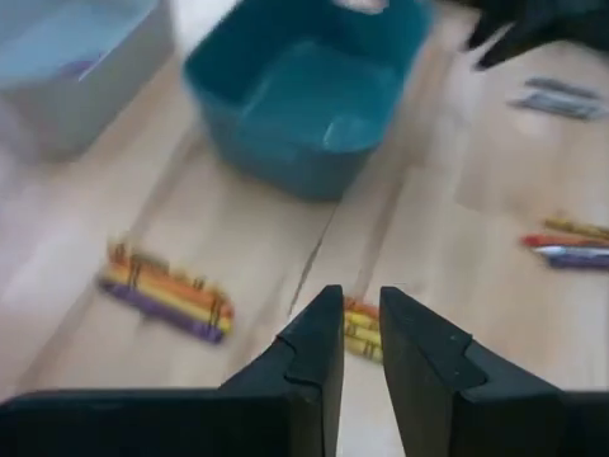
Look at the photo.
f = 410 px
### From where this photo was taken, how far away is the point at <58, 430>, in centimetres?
4 centimetres.

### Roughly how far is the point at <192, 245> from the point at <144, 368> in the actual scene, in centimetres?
9 centimetres.

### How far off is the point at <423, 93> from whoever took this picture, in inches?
16 inches.

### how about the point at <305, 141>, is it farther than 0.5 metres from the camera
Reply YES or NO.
NO.

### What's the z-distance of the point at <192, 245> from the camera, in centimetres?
30 centimetres.

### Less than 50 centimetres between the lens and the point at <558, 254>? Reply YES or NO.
YES.

